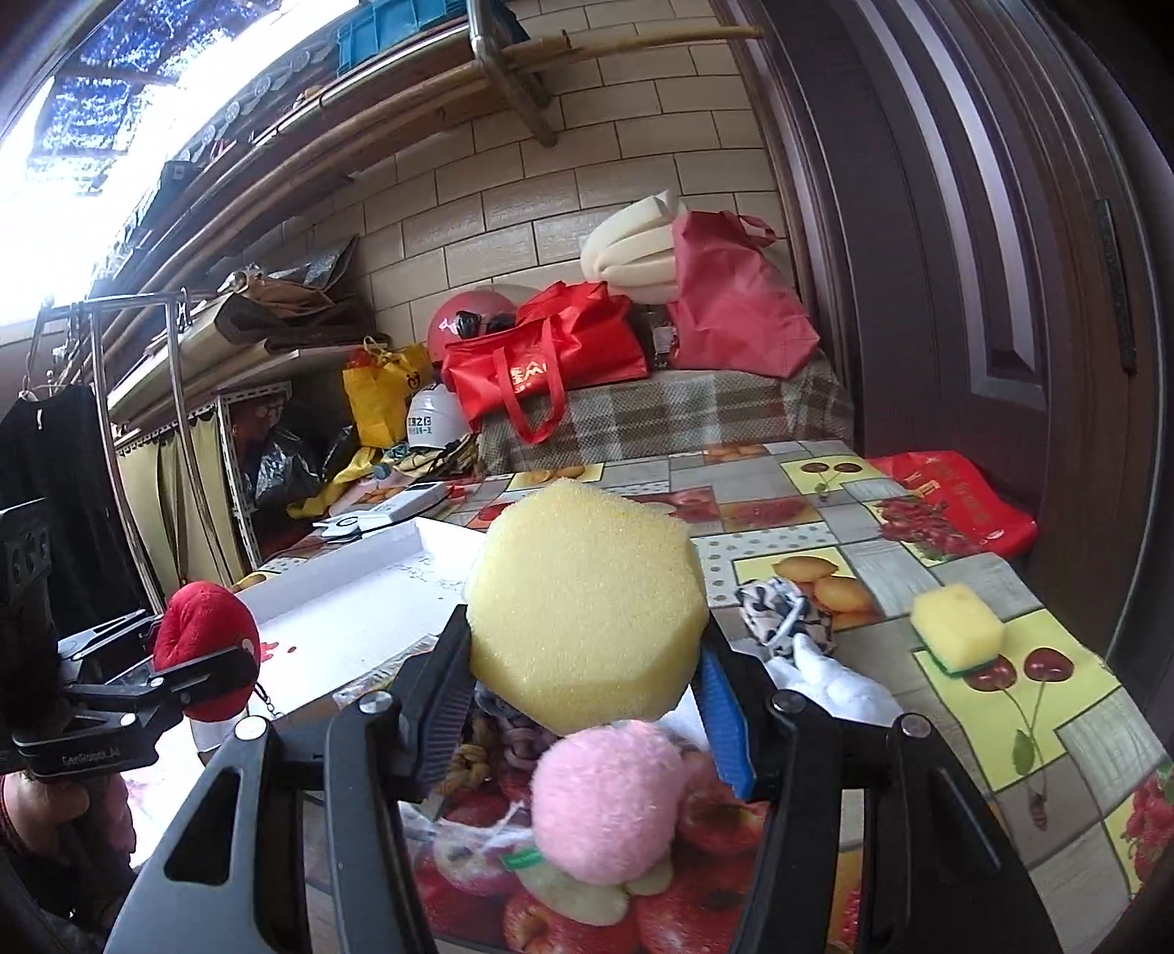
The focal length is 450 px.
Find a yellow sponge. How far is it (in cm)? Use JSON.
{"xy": [585, 594], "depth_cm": 10.4}
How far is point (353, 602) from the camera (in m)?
0.408
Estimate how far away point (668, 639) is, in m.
0.097
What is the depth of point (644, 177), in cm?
97.2
